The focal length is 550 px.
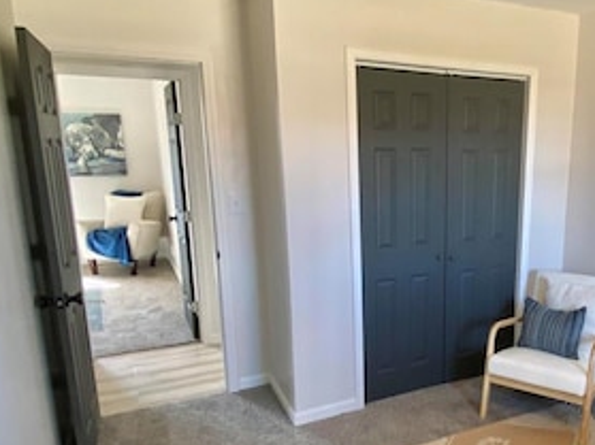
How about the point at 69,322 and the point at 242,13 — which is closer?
the point at 69,322

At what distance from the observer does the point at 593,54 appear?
323 centimetres

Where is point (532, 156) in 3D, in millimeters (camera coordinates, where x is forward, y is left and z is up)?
(3404, -1553, 443)

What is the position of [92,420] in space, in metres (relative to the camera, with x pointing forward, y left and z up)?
(3.08, 0.96, -1.01)

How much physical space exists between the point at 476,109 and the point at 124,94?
525 cm

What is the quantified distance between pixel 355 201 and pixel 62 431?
1.84 meters

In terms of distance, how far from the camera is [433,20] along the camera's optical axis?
3143mm

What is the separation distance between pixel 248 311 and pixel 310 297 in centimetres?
71

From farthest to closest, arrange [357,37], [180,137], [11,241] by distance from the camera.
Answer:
[180,137]
[357,37]
[11,241]

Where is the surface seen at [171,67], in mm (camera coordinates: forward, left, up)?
(3516, 634, 865)

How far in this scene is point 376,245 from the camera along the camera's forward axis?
3.28m

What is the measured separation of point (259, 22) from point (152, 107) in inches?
187

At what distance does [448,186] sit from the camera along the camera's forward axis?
3.35 meters

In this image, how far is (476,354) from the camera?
3.56 m

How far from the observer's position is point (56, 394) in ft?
9.65

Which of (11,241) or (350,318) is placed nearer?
(11,241)

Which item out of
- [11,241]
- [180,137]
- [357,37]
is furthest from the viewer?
[180,137]

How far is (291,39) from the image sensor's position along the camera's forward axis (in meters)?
2.93

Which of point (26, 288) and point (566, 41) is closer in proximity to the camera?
point (26, 288)

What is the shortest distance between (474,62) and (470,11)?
289mm

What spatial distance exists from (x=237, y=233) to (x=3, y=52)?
142 cm

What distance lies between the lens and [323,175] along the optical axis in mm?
3080

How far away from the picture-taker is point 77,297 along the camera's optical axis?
2965 mm
